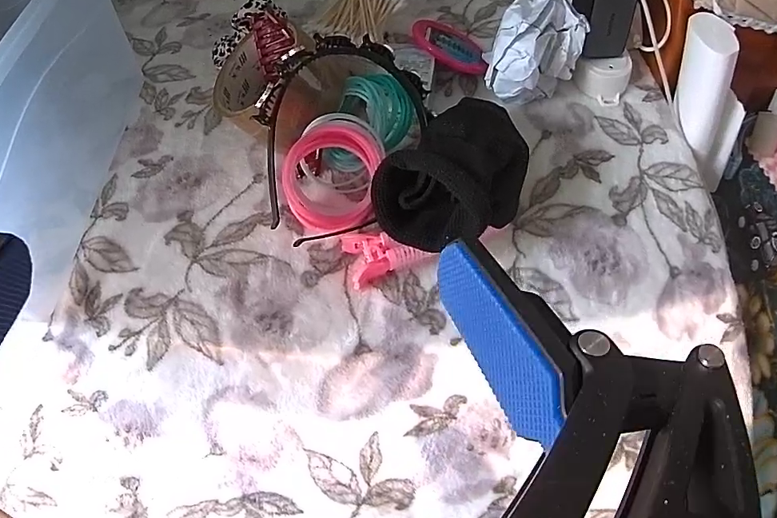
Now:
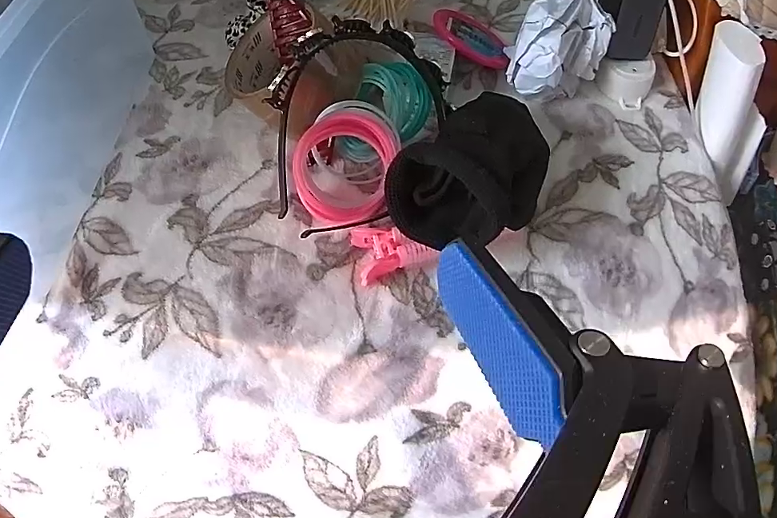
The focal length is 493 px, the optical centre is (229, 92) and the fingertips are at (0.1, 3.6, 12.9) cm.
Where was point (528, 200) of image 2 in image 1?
[509, 198]
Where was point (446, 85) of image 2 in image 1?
[427, 93]
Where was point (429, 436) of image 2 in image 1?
[428, 428]
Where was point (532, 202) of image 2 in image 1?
[514, 200]
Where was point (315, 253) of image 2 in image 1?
[308, 260]
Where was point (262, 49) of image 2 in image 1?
[248, 68]
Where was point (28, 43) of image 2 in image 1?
[22, 72]
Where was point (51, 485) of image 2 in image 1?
[65, 497]
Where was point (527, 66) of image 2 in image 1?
[504, 71]
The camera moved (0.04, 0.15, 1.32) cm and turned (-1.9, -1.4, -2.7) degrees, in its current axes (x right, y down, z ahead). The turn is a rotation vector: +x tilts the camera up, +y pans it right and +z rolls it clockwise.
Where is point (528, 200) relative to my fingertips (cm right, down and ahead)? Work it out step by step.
Match in image 1: (509, 198)
Lens distortion: too large to triangulate
Depth ≈ 22.1 cm
Right of the camera ≈ 15.8 cm
Down from the camera ≈ 5.7 cm
Offset = (right, down, depth) − fingertips = (15.8, 5.7, 22.1) − (0.1, 3.6, 12.9) = (15.7, 2.1, 9.2) cm
If I closed now, would that point be between the fingertips? no
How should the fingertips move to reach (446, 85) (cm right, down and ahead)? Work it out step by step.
Match in image 1: (427, 93)
Lens distortion: small
With the camera's turn undone = (427, 93) rotated by (1.9, 1.4, 2.7) degrees = (441, 86)
Shift in x = 441 − 446 = -5 px, too small to triangulate
Depth ≈ 30.9 cm
Right of the camera ≈ 14.6 cm
Down from the camera ≈ -0.5 cm
Offset = (right, down, depth) − fingertips = (14.6, -0.5, 30.9) − (0.1, 3.6, 12.9) = (14.5, -4.1, 18.0) cm
If I closed now, would that point be between the fingertips? no
